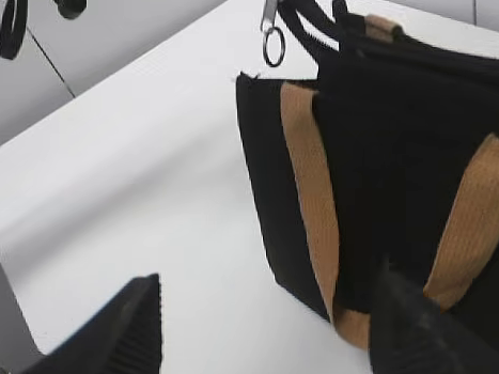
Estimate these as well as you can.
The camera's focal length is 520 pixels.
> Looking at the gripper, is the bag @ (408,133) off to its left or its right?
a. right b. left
a
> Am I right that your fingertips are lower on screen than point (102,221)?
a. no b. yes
b
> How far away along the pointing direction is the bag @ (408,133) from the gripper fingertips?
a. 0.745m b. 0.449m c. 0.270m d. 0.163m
d
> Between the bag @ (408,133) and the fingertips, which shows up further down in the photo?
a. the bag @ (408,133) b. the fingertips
b
